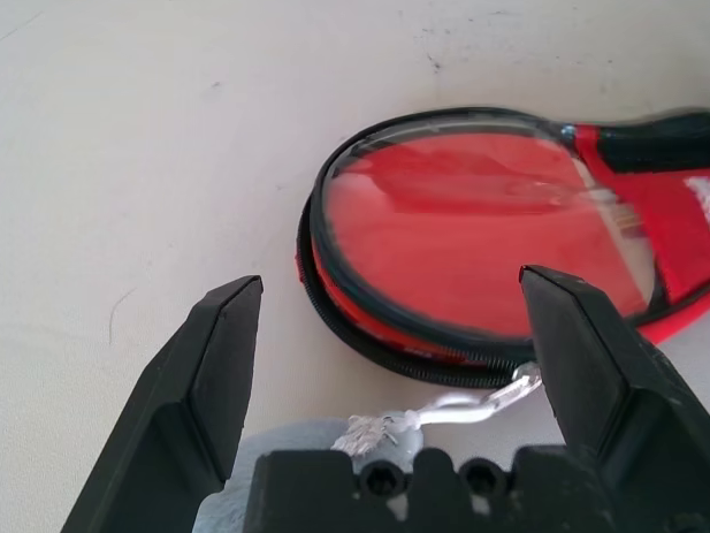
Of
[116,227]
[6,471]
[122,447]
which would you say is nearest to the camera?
[122,447]

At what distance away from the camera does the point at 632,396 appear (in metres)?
0.074

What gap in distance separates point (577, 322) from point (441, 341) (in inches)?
4.16

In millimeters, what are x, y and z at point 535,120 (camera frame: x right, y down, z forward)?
(117, -95, 292)

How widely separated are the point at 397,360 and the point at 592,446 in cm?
12.8

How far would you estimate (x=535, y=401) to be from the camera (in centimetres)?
20.9

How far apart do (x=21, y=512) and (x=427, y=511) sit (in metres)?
0.205

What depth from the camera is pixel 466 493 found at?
61 millimetres

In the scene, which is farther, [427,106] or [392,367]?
[427,106]

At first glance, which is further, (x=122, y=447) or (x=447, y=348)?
(x=447, y=348)

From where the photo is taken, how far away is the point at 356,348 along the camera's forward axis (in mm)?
214

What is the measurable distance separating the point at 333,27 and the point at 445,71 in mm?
119

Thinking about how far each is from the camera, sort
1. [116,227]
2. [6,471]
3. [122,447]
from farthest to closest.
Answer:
[116,227], [6,471], [122,447]

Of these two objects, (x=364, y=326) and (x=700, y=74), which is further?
(x=700, y=74)

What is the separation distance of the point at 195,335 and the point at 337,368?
13.6 centimetres

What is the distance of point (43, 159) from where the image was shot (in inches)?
12.17

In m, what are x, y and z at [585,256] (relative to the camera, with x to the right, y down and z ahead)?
(0.117, -0.005, 0.229)

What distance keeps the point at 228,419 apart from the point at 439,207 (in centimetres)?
18.6

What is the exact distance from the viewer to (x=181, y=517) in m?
0.080

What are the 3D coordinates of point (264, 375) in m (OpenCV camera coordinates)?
(-0.043, 0.052, 0.218)

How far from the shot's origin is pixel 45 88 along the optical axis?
0.357 meters

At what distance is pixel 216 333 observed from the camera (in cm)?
9.3

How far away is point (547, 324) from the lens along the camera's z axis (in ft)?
0.350
